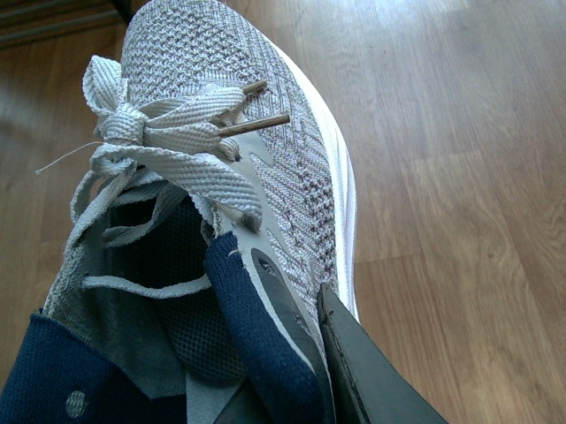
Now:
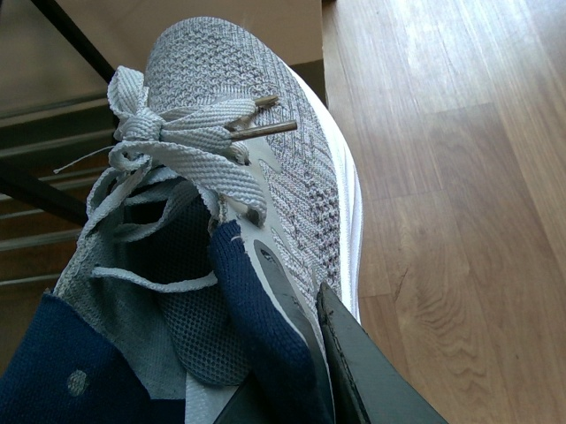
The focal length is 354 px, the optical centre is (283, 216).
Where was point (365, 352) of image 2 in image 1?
on the gripper
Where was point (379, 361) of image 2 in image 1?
on the gripper
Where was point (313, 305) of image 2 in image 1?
on the gripper
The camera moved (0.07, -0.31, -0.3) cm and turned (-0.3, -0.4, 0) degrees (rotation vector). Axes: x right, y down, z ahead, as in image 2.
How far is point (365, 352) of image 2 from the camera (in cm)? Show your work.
Same point in image 1: it moves with the camera, so can't triangulate
Estimated depth ~ 7.0 cm
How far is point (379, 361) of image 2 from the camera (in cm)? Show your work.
Same point in image 1: it moves with the camera, so can't triangulate
Estimated depth ~ 6.8 cm
